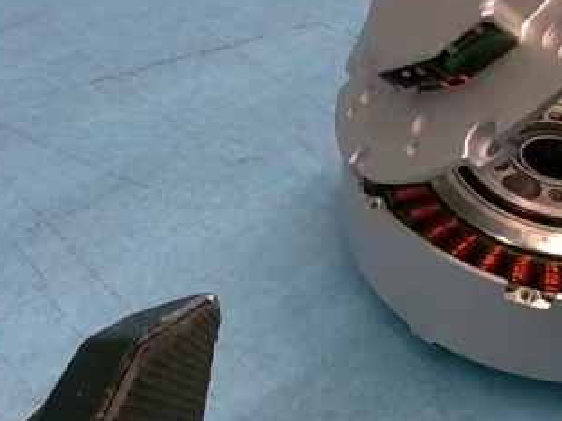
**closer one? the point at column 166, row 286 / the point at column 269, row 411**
the point at column 269, row 411

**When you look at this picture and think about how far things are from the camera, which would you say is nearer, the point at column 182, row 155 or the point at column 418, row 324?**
the point at column 418, row 324

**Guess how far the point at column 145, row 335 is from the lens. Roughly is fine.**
approx. 0.08 meters

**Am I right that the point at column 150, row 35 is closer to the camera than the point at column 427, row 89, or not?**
no

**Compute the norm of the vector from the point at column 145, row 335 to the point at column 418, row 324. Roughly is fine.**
approx. 0.07 meters

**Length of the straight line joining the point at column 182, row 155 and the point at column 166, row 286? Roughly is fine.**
approx. 0.04 meters

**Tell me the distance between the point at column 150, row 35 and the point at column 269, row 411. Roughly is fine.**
approx. 0.13 meters

